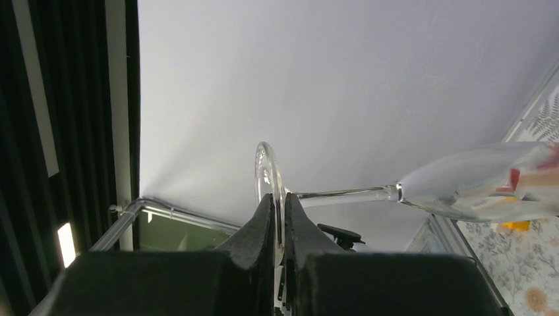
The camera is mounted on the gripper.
- The point at (531,59) to the point at (545,276), how far? [inches]
- 18.2 inches
- Can you tell how much farther the camera is from the point at (129,160) than from the point at (545,276)? [inches]
- 86.6 inches
- Work out which of the point at (272,68) and the point at (74,247) is closer to the camera.
- The point at (272,68)
- Depth ordering question: the point at (539,128) in front of the point at (222,118) relative to the camera?
- Yes
- Quick check: how far is the point at (539,128) from the point at (272,68)? [inches]
- 23.3 inches
- The point at (531,59) is how far from the camera? [inches]
- 24.9 inches
- Straight-line distance, the point at (129,160) to the point at (222,118)? [inches]
- 90.1 inches
